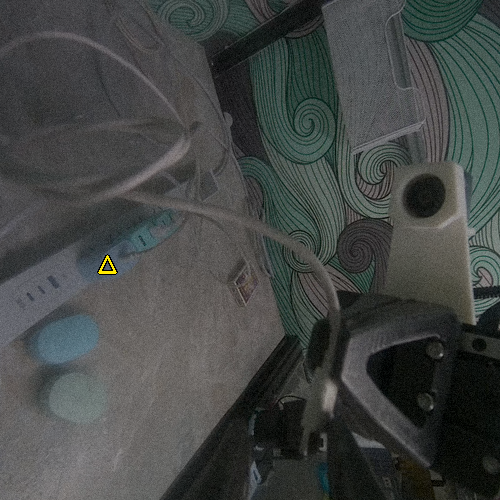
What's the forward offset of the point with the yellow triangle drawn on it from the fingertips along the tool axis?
0.206 m

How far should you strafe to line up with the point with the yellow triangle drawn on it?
0.185 m to the left

